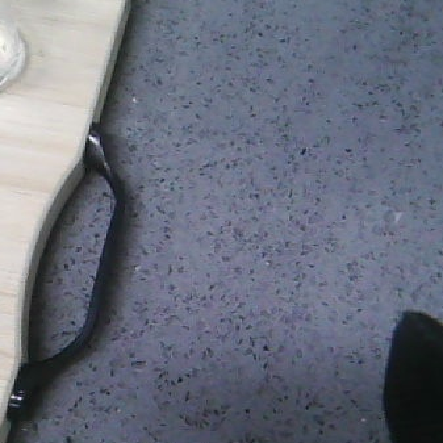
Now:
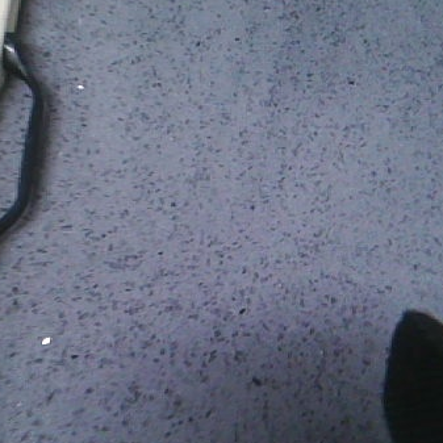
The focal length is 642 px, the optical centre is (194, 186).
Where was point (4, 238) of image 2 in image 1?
[63, 371]
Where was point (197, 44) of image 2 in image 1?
[303, 151]
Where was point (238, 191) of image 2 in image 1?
[345, 339]
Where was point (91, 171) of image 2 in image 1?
[171, 295]
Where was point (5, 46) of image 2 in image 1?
[90, 139]
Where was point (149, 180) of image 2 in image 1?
[238, 313]
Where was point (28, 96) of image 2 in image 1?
[107, 195]
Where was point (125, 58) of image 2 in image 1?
[220, 161]
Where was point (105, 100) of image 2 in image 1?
[194, 209]
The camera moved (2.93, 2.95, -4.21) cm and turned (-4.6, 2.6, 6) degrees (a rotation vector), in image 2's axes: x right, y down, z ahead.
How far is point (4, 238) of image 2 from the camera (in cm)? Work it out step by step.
Same point in image 1: (63, 371)
Lens distortion: small
With the camera's turn undone = (63, 371) rotated by (4.6, -2.6, -6) degrees = (53, 332)
Shift in y = 332 - 238 = 94 px
Pixels from centre = 332 - 186 = 146 px
Depth = (focal length * move down - pixels from centre * move ahead) / shift = (642 * 2.95 - 146 * (-4.21)) / 94 = (1893.9 - (-614.66)) / 94 = 2508.56 / 94 = 26.7 cm
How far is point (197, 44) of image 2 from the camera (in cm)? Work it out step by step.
Same point in image 1: (303, 151)
Lens distortion: small
With the camera's turn undone = (303, 151) rotated by (4.6, -2.6, -6) degrees = (267, 90)
Shift in x = 267 - 197 = 70 px
Pixels from centre = 267 - 194 = 73 px
Depth = (focal length * move right - pixels from centre * move ahead) / shift = (642 * 2.93 - 73 * (-4.21)) / 70 = (1881.06 - (-307.33)) / 70 = 2188.39 / 70 = 31.3 cm
